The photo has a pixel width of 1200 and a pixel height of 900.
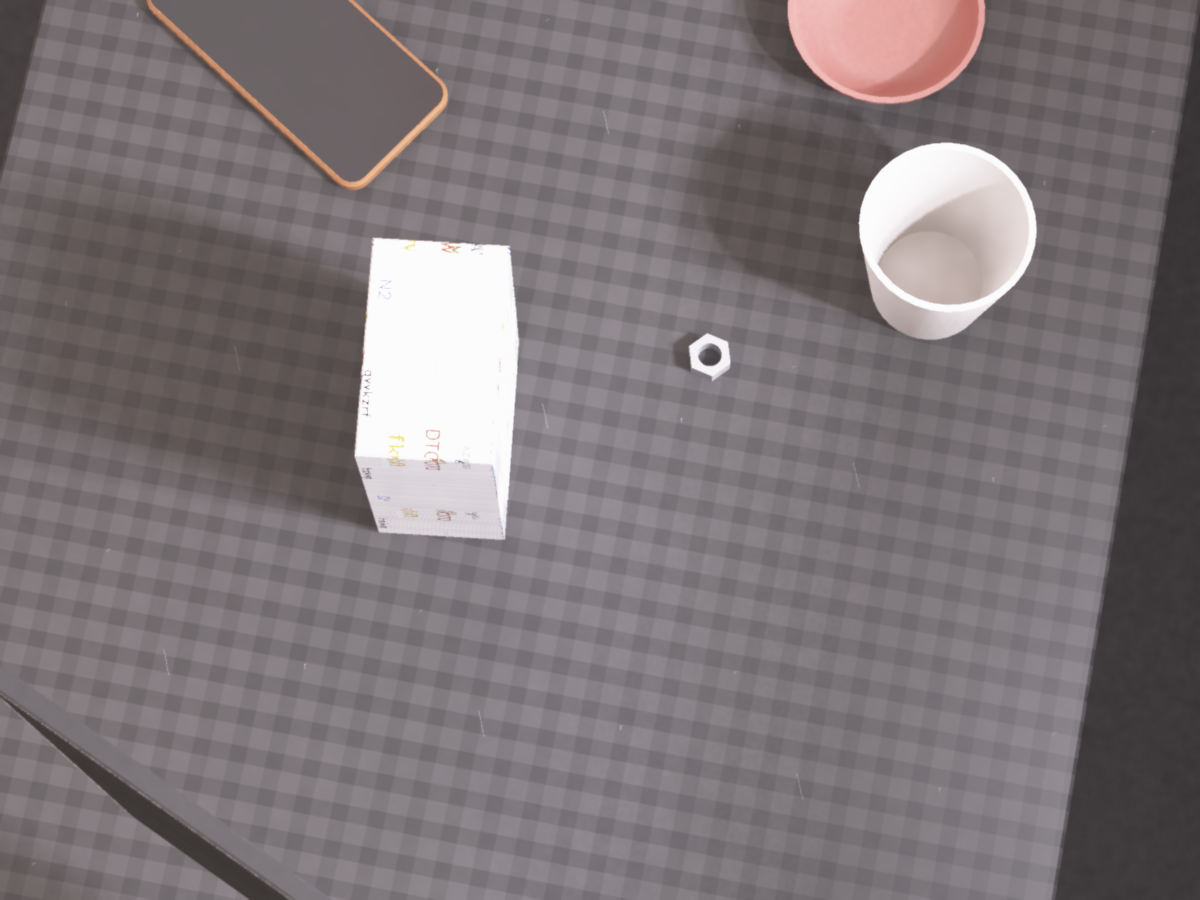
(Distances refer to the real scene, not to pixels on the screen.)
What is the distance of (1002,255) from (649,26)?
0.742 feet

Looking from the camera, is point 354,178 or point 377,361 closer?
point 377,361

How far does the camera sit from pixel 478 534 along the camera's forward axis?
159.3cm

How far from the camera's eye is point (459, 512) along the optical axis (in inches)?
60.91

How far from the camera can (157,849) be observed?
1.566 metres

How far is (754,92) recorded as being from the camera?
1.659m

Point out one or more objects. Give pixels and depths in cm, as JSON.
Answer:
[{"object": "box", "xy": [438, 388], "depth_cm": 145.3}]

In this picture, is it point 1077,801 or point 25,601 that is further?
point 1077,801

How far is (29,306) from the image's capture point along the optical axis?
163.2cm

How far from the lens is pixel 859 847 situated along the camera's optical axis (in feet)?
5.135

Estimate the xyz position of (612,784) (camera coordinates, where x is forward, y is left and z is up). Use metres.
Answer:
(1.573, -0.006, -0.164)

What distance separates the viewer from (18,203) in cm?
164.5

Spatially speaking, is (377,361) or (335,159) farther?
(335,159)

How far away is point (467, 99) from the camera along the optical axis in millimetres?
1658

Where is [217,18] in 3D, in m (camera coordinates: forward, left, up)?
(1.660, 0.197, 0.223)

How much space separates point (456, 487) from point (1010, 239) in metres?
0.305

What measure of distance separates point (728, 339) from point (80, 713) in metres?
0.373

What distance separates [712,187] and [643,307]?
7.3 centimetres
